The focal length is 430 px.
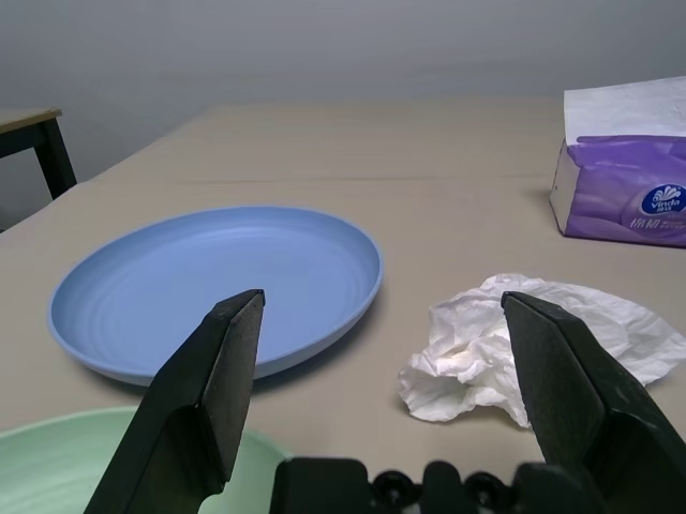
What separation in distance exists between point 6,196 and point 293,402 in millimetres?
1959

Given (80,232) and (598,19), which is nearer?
(80,232)

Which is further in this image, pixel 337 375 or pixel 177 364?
pixel 337 375

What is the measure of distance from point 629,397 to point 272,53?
1380mm

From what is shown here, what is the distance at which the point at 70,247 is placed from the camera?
34.1 cm

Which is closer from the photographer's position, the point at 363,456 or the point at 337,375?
the point at 363,456

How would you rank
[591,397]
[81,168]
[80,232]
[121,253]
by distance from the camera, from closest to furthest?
[591,397] → [121,253] → [80,232] → [81,168]

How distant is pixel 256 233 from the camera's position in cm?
32.8

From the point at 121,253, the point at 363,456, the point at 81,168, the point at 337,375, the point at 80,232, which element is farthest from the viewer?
the point at 81,168

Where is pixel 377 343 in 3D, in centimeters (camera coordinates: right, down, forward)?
(1.8, 4.4, 22.7)

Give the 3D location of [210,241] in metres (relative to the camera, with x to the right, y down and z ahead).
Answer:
(-0.102, -0.016, 0.321)

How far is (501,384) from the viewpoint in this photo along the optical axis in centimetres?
18.1

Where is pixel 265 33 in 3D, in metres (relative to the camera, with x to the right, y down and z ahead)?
(-0.233, -0.676, 1.233)

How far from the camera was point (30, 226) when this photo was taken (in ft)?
1.270

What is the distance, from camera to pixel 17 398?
0.651 ft

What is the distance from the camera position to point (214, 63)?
1285 mm

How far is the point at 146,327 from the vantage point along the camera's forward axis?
0.763 feet

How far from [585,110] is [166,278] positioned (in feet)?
1.138

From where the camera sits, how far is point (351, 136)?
0.647 m

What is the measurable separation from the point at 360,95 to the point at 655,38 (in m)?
0.845

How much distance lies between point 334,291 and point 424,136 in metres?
0.449

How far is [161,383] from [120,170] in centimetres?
54.3

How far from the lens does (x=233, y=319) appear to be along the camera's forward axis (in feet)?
0.325
